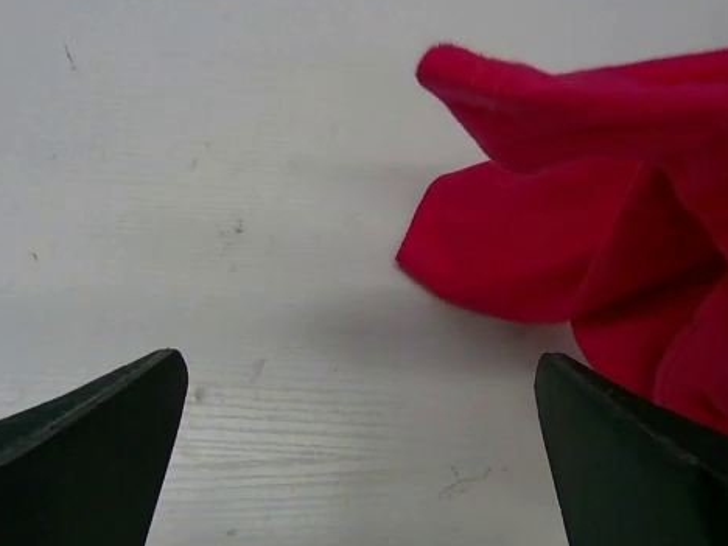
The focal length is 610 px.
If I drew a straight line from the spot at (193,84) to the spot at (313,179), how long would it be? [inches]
3.4in
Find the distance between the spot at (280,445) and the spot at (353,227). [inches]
4.6in
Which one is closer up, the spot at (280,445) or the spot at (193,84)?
the spot at (280,445)
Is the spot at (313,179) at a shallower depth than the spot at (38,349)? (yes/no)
no
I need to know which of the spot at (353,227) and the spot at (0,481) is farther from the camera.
the spot at (353,227)
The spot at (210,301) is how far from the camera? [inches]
11.7in
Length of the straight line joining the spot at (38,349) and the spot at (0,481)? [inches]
8.6in
